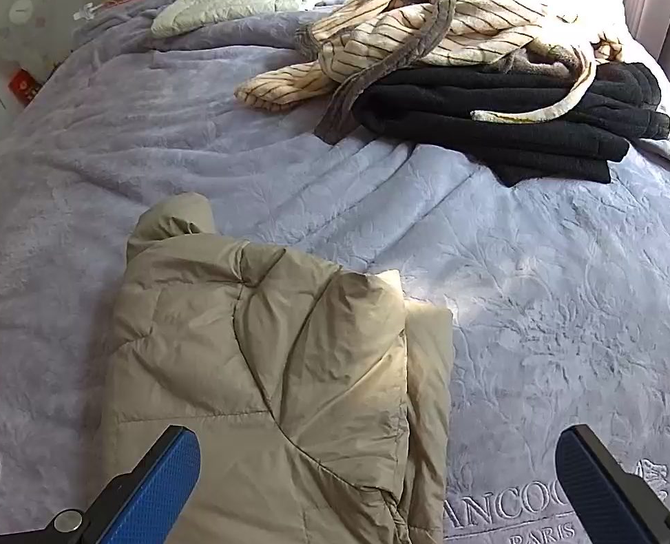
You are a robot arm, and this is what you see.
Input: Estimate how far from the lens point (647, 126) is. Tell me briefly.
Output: 45.1 centimetres from the camera.
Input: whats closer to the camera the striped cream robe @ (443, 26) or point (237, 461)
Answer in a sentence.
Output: Point (237, 461) is closest.
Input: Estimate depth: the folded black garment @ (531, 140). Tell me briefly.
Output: About 44.7 centimetres from the camera.
